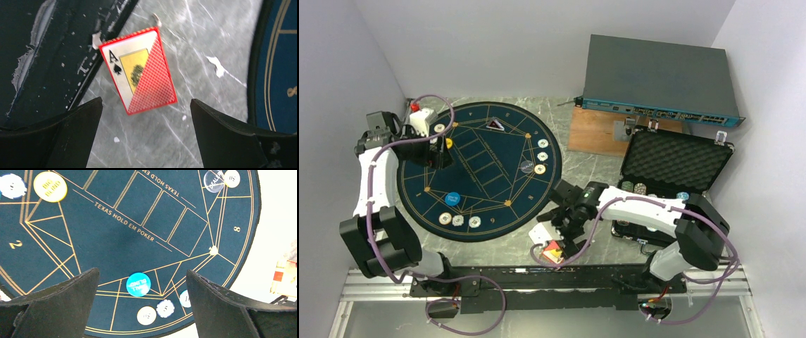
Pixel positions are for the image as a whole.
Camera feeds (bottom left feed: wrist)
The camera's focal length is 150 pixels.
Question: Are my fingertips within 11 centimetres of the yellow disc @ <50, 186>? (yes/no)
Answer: No

